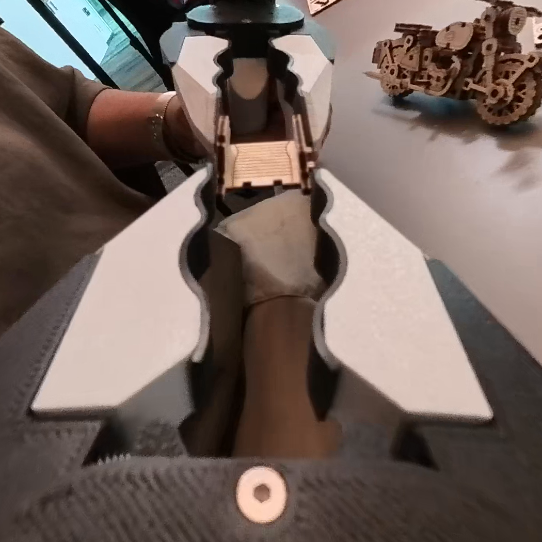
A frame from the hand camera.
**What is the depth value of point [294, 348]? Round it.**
24 cm

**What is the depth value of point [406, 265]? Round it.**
9 cm

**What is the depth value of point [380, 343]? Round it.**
8 cm

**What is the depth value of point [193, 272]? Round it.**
10 cm

